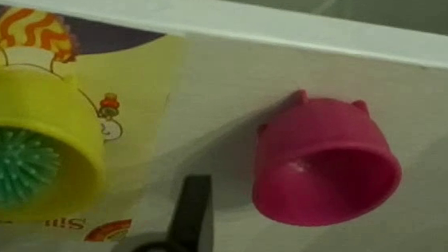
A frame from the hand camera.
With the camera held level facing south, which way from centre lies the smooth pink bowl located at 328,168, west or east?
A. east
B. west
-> B. west
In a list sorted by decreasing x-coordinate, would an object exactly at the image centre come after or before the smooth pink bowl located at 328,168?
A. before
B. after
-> B. after
